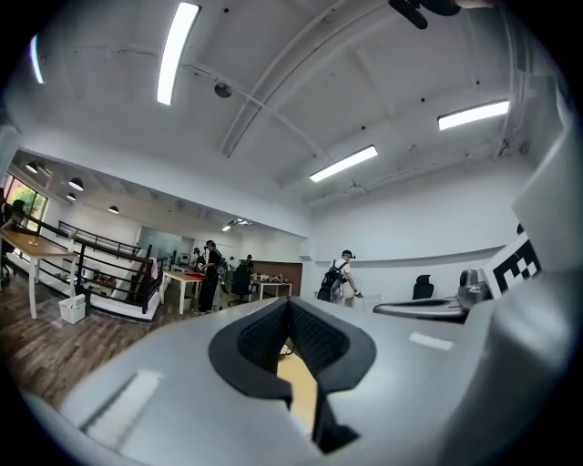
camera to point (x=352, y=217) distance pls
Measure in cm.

345.9

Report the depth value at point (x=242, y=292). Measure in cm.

379.0

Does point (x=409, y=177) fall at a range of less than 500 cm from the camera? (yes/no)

yes

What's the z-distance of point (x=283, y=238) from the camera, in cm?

563.5

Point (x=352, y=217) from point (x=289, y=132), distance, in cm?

254.5

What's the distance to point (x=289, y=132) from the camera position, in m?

2.263

